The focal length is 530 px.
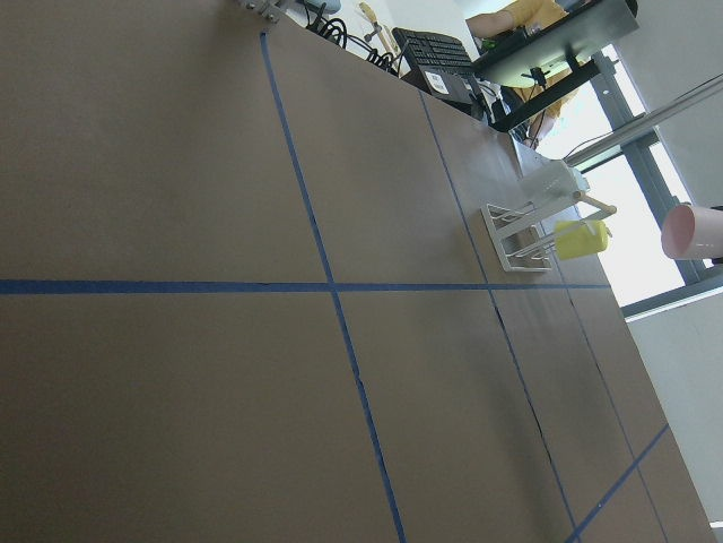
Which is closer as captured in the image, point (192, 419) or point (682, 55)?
point (192, 419)

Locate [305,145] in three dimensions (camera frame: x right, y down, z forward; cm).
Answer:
(-7.0, -15.9, 64.8)

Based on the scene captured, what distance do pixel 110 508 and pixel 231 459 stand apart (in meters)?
0.096

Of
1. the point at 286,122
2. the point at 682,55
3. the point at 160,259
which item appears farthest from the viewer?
the point at 682,55

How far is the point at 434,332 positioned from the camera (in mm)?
704

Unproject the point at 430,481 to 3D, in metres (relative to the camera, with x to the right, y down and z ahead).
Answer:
(0.076, 0.229, 0.581)

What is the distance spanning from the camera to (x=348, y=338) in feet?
1.870

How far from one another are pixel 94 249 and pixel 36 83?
0.468 ft

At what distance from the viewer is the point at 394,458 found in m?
0.552

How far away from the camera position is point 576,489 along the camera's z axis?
2.766 ft

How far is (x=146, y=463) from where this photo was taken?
362 millimetres

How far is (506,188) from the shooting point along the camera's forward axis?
1.153 meters

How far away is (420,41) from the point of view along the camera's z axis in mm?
1350

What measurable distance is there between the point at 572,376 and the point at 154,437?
2.806 ft

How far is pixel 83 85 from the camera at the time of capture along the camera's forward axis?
1.446 feet

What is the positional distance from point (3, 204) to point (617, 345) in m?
1.339

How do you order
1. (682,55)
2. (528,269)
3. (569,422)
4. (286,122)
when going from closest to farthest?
(286,122) < (569,422) < (528,269) < (682,55)

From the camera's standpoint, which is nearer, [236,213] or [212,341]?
[212,341]

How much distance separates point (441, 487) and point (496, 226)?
555 mm

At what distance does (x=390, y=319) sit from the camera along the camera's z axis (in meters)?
0.640

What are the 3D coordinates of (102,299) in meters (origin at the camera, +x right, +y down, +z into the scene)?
(-0.190, 0.018, 0.383)

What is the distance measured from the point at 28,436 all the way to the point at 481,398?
0.560 metres
